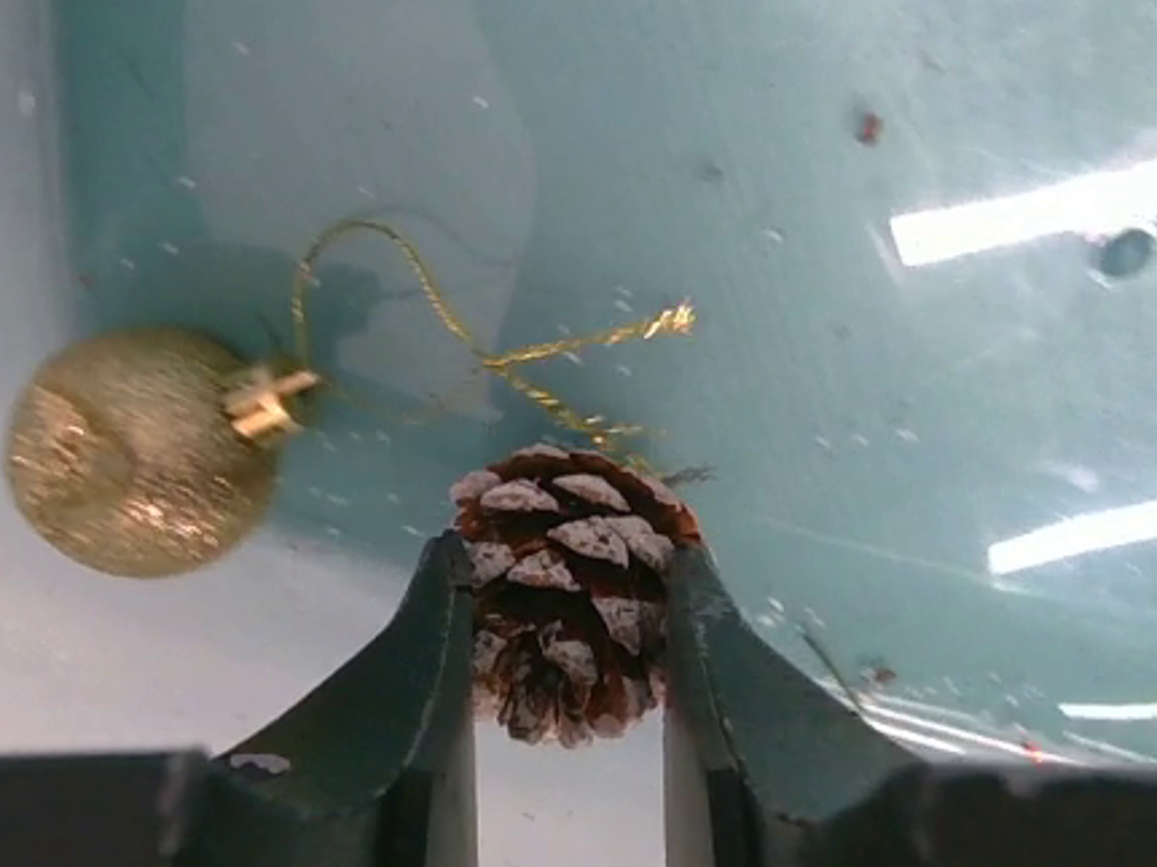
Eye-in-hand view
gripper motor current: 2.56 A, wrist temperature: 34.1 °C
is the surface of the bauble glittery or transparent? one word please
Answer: glittery
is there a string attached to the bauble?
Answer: yes, there's a string looped through the top of the bauble.
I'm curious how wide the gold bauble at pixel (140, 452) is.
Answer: Best guess: 1.5 in.
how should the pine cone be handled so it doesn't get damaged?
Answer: grip it gently around the middle so the scales don't snap off.
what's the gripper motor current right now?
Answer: the gripper motor current is 2.56 A.
